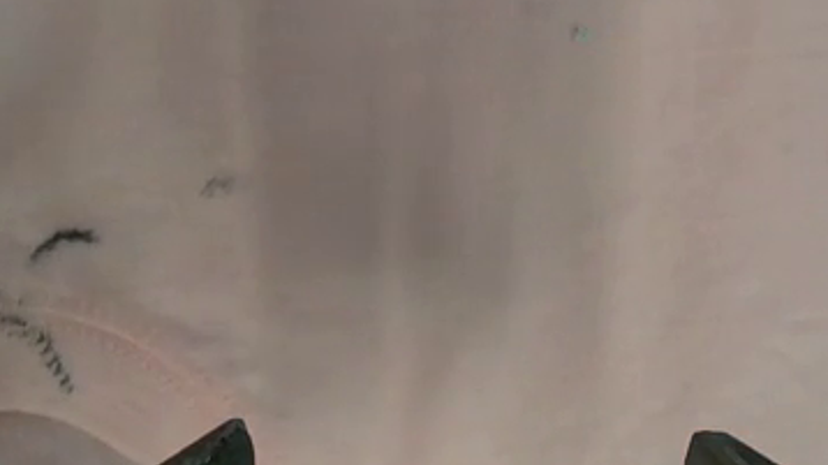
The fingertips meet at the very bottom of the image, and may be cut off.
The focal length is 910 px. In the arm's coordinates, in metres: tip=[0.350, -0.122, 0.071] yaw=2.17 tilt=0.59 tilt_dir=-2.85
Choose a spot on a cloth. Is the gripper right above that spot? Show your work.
Cloth: at (486, 137)
Where the gripper would land: (429, 348)
Gap right in the image: about 0.012 m
Gap up in the image: about 0.045 m
Image right, in the arm's axes = (cos(yaw), sin(yaw)) = (cos(2.17), sin(2.17)) = (-0.564, 0.826)
Image up, in the arm's axes = (-sin(yaw), cos(yaw)) = (-0.826, -0.564)
Move = gap right * image right + gap up * image up = 0.012 * (-0.564, 0.826) + 0.045 * (-0.826, -0.564) = (-0.044, -0.015) m
Target = tip + move = (0.350, -0.122) + (-0.044, -0.015) = (0.306, -0.137) m
Length of the move = sqrt((-0.044)^2 + (-0.015)^2) = 0.046 m
Lined up (within 0.02 m)? 0.046 >= 0.02, so no
